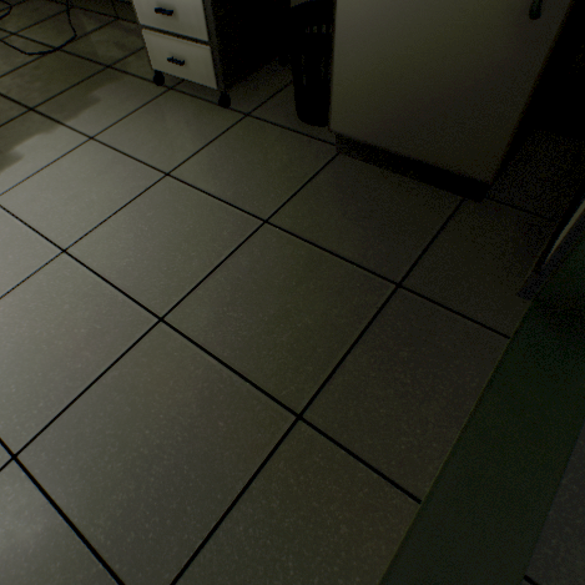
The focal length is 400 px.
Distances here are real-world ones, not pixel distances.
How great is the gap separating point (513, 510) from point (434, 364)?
1.15ft

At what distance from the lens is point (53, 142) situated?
1770mm

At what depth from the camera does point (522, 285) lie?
1138 millimetres

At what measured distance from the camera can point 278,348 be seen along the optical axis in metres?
1.08

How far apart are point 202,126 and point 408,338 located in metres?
1.31

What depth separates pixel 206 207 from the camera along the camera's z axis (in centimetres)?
145

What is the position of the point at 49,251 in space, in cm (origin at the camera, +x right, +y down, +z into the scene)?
(-85, -14, 134)

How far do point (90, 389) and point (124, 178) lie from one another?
92 cm

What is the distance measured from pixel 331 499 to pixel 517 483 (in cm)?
38

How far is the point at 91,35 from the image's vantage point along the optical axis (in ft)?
8.20

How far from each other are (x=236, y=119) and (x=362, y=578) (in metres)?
1.74

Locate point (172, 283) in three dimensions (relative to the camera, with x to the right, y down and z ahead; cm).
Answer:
(-38, -3, 124)

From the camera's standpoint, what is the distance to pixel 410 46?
1179 millimetres

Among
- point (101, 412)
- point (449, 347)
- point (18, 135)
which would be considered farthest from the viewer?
point (18, 135)

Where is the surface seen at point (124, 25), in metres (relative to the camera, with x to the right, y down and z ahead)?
(-1.08, -1.69, 2.57)

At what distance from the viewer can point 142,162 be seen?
1.64m

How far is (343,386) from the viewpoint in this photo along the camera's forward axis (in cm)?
101

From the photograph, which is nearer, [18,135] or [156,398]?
[156,398]

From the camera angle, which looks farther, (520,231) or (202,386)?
(520,231)

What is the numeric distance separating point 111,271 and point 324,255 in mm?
698

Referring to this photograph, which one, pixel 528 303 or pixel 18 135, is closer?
pixel 528 303

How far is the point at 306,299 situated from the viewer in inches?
46.6

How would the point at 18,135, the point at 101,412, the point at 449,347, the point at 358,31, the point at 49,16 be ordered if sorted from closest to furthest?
the point at 101,412 < the point at 449,347 < the point at 358,31 < the point at 18,135 < the point at 49,16
